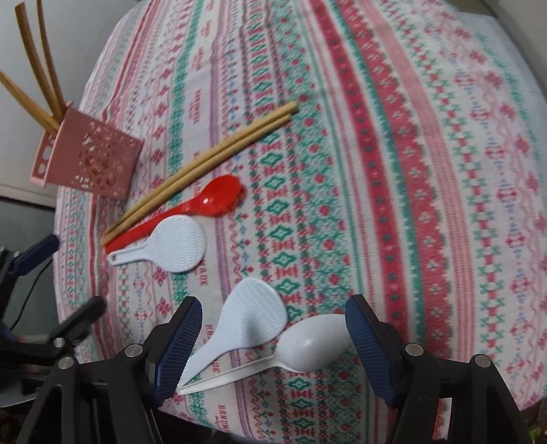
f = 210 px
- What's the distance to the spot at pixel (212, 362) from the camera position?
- 14.8 cm or so.
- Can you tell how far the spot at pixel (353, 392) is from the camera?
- 11.7 cm or so.
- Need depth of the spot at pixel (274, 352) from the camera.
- Around 13.5 cm.
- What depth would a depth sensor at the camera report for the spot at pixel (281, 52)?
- 15.4 cm or so.
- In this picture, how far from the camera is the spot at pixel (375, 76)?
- That's 12.7 cm.
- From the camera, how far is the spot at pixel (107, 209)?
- Close to 20.2 cm.
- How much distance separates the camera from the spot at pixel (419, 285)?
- Approximately 11.1 cm.
